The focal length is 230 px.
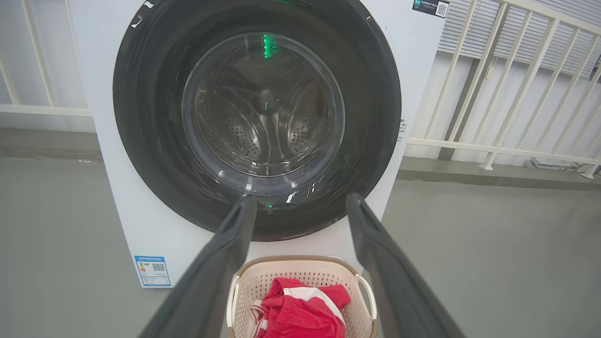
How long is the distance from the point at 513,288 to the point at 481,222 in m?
0.458

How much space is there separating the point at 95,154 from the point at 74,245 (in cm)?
66.1

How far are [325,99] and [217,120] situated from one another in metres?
0.227

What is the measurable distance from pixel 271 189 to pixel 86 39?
0.419 meters

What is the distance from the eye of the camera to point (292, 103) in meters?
0.471

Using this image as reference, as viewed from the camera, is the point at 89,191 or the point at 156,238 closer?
the point at 156,238

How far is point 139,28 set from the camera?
0.323 metres

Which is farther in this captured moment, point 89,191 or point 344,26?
point 89,191

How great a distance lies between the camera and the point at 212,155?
492 mm

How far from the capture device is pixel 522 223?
3.942ft

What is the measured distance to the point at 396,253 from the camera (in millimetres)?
71

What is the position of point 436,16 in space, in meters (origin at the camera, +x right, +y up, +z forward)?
(0.243, 0.301, 0.395)

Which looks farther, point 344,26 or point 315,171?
point 315,171

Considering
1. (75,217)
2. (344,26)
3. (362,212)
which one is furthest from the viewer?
(75,217)

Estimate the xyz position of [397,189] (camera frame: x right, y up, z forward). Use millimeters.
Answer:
(597, -43, 1410)

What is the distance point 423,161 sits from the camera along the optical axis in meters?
1.739

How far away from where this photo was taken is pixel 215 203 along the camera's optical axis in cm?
47.6

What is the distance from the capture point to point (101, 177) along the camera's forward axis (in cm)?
109.4

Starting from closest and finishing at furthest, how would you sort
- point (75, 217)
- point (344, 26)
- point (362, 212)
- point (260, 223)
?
point (362, 212), point (344, 26), point (260, 223), point (75, 217)

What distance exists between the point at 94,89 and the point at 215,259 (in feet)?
1.601

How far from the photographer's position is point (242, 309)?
0.537 meters

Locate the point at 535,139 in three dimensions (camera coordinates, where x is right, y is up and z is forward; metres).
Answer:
(1.824, 0.348, 1.700)

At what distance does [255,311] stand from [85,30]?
0.667 m
